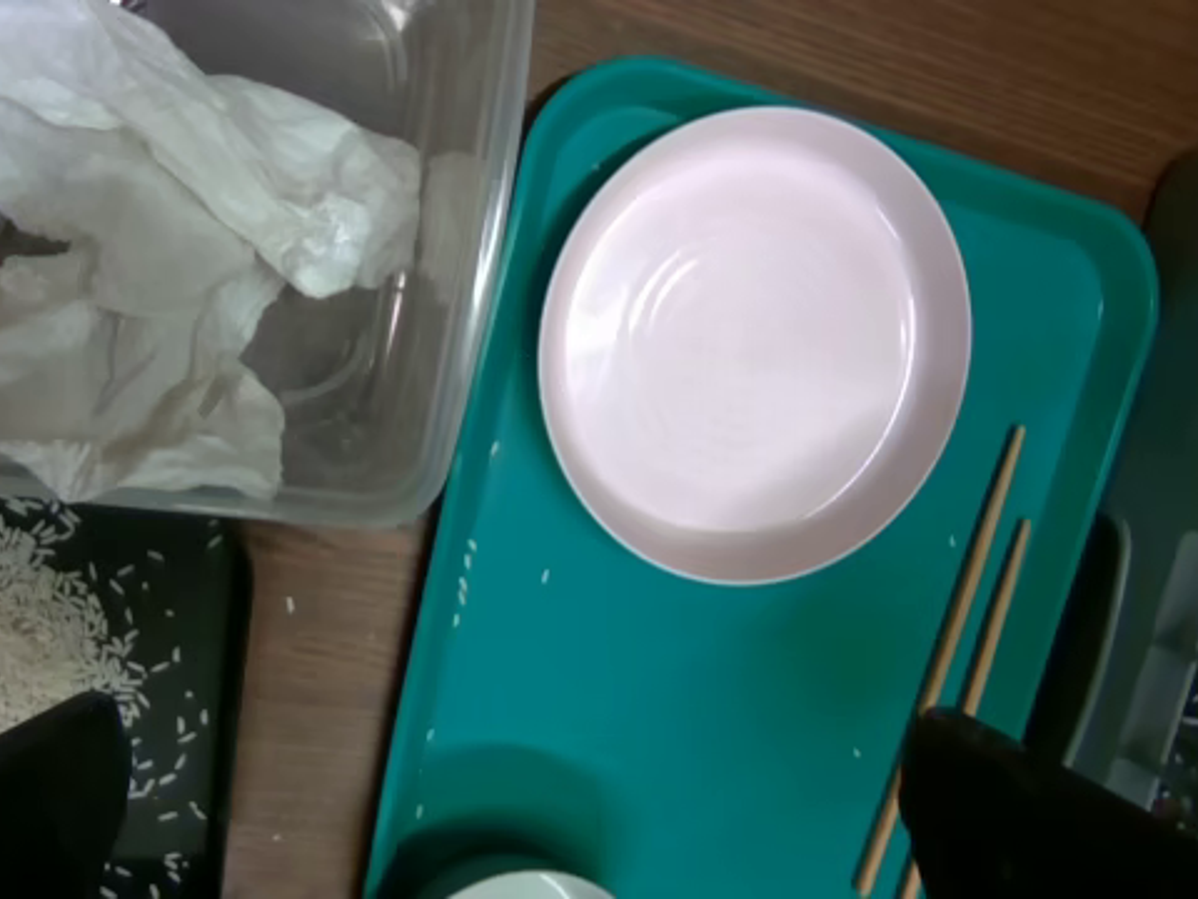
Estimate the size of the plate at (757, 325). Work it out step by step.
True size ≈ 18.7 cm
Opposite edges: (754, 108), (754, 583)
Size in pixels = 583 − 108 = 475 px
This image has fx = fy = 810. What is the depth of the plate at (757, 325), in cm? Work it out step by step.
Depth = focal length × true size / size in pixels = 810 × 18.7 / 475 = 31.9 cm
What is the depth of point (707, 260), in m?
0.32
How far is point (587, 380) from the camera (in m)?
0.32
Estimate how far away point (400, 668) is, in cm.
33.2
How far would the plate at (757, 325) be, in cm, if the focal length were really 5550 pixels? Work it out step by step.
Depth = focal length × true size / size in pixels = 5550 × 18.7 / 475 = 218.5 cm
